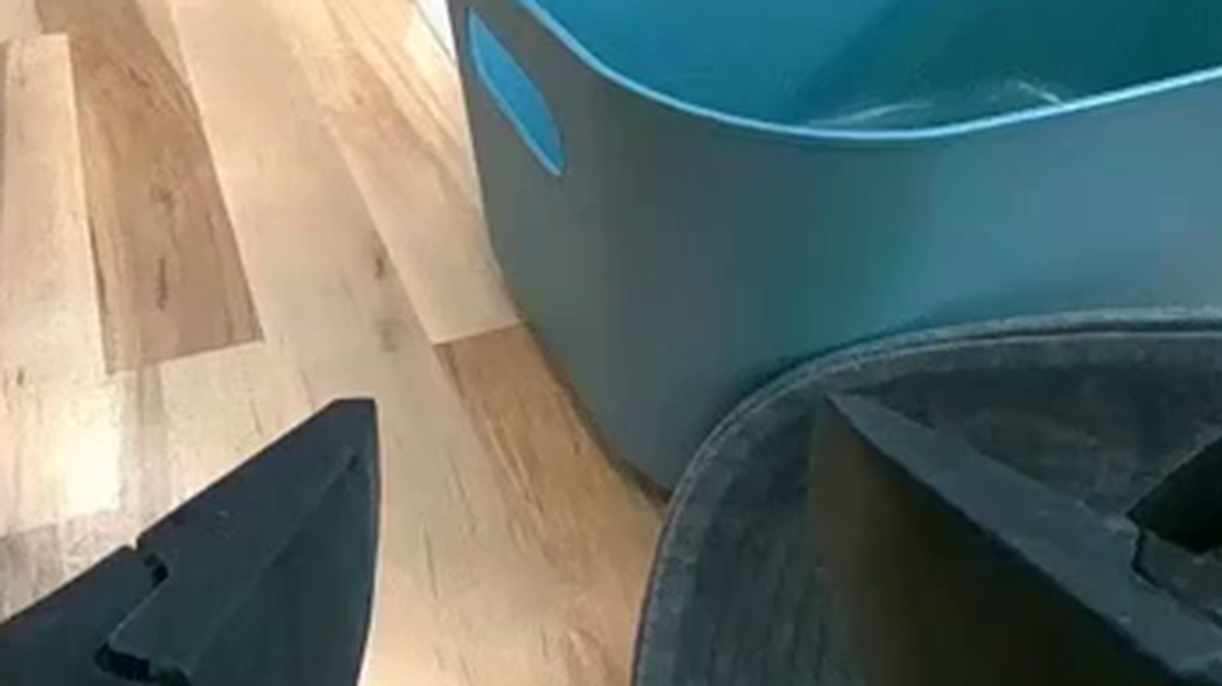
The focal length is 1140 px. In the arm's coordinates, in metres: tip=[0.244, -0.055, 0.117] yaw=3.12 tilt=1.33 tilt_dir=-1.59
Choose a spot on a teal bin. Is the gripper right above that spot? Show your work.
Teal bin: pixel (1213, 138)
Going straight down, the gripper lands: below the image
Offset right in the image ≈ 0.123 m
Offset up in the image ≈ 0.106 m
Image right, in the arm's axes = (cos(yaw), sin(yaw)) = (cos(3.12), sin(3.12)) = (-1.000, 0.022)
Image up, in the arm's axes = (-sin(yaw), cos(yaw)) = (-0.022, -1.000)
Move = offset right · image right + offset up · image up = 0.123 · (-1.000, 0.022) + 0.106 · (-0.022, -1.000) = (-0.125, -0.103) m
Target = tip + move = (0.244, -0.055) + (-0.125, -0.103) = (0.119, -0.158) m
Length of the move = √((-0.125)² + (-0.103)²) = 0.162 m
Lined up (within 0.02 m)? 0.162 ≥ 0.02, so no
